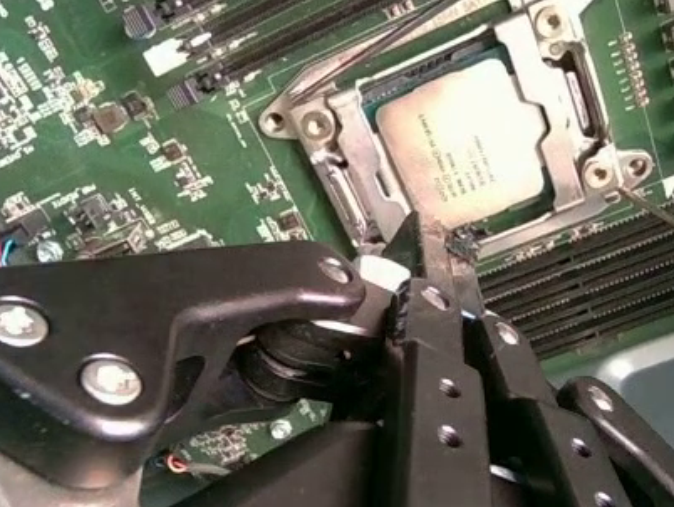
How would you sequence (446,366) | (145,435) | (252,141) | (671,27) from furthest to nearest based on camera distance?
(252,141) → (671,27) → (446,366) → (145,435)

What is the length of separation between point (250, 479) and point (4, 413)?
0.025 meters

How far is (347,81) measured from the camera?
0.191 m

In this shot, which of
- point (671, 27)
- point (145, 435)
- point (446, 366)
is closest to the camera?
point (145, 435)

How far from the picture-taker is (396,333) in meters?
0.107

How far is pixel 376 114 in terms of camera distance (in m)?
0.189

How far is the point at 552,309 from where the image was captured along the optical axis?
0.217m

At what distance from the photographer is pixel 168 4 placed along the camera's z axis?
0.574 feet

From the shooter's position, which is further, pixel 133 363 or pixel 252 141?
pixel 252 141

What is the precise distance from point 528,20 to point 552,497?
0.442 feet

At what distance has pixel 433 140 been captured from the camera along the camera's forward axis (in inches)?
7.47

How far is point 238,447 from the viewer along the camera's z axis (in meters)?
0.253

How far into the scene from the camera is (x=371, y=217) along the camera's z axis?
0.203 m

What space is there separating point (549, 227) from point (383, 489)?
15.1 centimetres

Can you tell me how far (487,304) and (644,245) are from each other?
0.175 feet

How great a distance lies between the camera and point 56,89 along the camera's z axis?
200mm

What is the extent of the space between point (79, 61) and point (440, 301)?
134mm

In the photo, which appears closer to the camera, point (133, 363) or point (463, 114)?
point (133, 363)

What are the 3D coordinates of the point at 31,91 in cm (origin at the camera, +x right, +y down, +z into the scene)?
(-8.9, -4.7, 20.1)

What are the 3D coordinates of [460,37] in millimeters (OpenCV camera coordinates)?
(33, -58, 179)

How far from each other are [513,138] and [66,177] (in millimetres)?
136

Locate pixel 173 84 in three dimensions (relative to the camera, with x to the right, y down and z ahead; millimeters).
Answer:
(-43, -44, 181)
